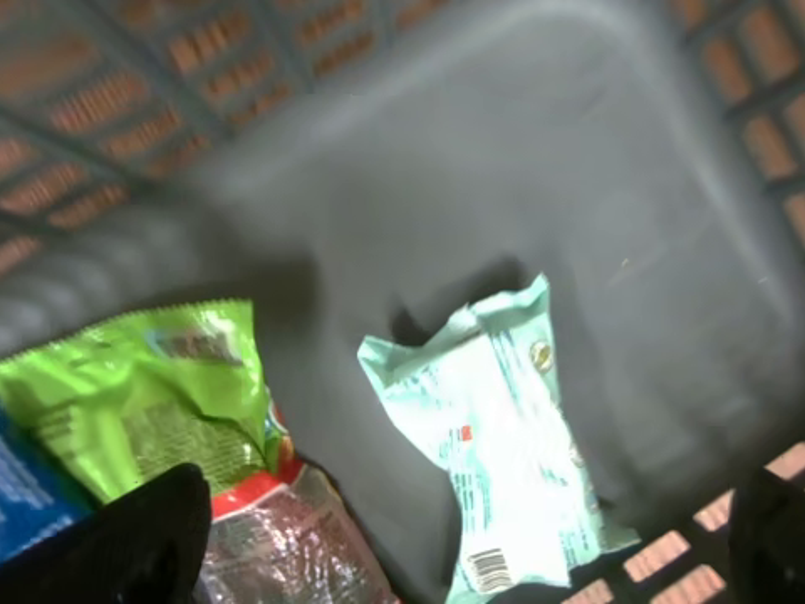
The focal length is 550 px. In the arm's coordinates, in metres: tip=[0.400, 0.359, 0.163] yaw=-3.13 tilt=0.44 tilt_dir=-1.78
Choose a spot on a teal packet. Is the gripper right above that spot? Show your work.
Teal packet: at (493, 443)
Spot straight below the gripper: (430, 387)
Offset right in the picture: about 0.023 m
Offset up in the picture: about -0.019 m
Picture right, in the arm's axes = (cos(yaw), sin(yaw)) = (cos(-3.13), sin(-3.13)) = (-1.000, -0.012)
Picture up, in the arm's axes = (-sin(yaw), cos(yaw)) = (0.012, -1.000)
Move = offset right * picture right + offset up * picture up = 0.023 * (-1.000, -0.012) + (-0.019) * (0.012, -1.000) = (-0.023, 0.019) m
Goal = tip + move = (0.400, 0.359) + (-0.023, 0.019) = (0.377, 0.378) m
Distance to move = sqrt((-0.023)^2 + 0.019^2) = 0.030 m
Lined up (within 0.02 m)? 0.030 >= 0.02, so no
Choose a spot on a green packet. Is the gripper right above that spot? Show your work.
Green packet: at (143, 403)
Spot straight below the gripper: (430, 387)
Offset right in the picture: about -0.107 m
Offset up in the picture: about -0.008 m
Picture right, in the arm's axes = (cos(yaw), sin(yaw)) = (cos(-3.13), sin(-3.13)) = (-1.000, -0.012)
Picture up, in the arm's axes = (-sin(yaw), cos(yaw)) = (0.012, -1.000)
Move = offset right * picture right + offset up * picture up = -0.107 * (-1.000, -0.012) + (-0.008) * (0.012, -1.000) = (0.107, 0.009) m
Goal = tip + move = (0.400, 0.359) + (0.107, 0.009) = (0.507, 0.368) m
Distance to move = sqrt(0.107^2 + 0.009^2) = 0.107 m
Lined up (within 0.02 m)? 0.107 >= 0.02, so no
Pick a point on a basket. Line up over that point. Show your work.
Basket: at (661, 187)
Spot straight below the gripper: (430, 387)
Offset right in the picture: about 0.103 m
Offset up in the picture: about 0.082 m
Picture right, in the arm's axes = (cos(yaw), sin(yaw)) = (cos(-3.13), sin(-3.13)) = (-1.000, -0.012)
Picture up, in the arm's axes = (-sin(yaw), cos(yaw)) = (0.012, -1.000)
Move = offset right * picture right + offset up * picture up = 0.103 * (-1.000, -0.012) + 0.082 * (0.012, -1.000) = (-0.102, -0.083) m
Goal = tip + move = (0.400, 0.359) + (-0.102, -0.083) = (0.298, 0.276) m
Distance to move = sqrt((-0.102)^2 + (-0.083)^2) = 0.132 m
Lined up before moving (within 0.02 m)? 0.132 >= 0.02, so no
